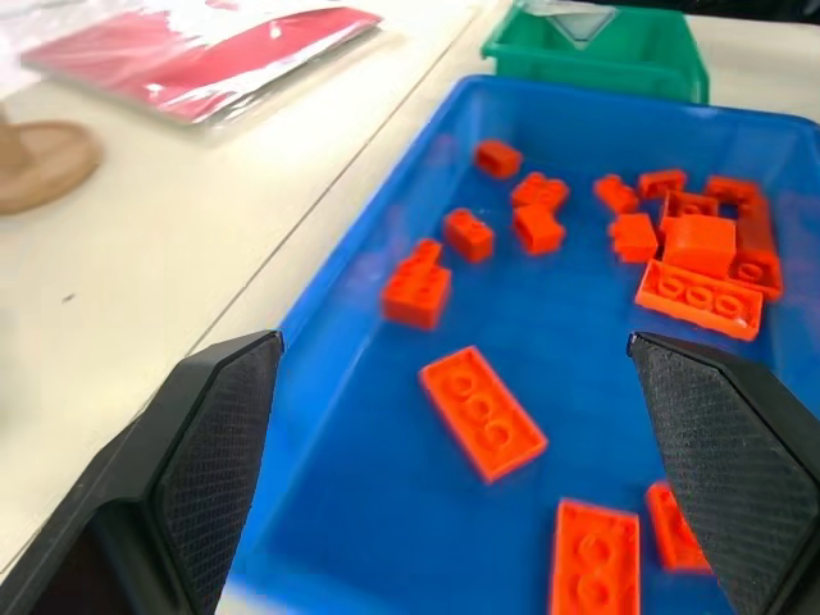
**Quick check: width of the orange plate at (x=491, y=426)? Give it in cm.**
3.0 centimetres

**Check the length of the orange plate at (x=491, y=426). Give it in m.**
0.059 metres

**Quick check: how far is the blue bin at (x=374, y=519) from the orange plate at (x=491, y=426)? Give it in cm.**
6.1 centimetres

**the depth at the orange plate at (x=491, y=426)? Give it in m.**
0.213 metres

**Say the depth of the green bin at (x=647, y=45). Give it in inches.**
16.3 inches

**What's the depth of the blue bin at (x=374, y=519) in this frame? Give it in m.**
0.200 metres

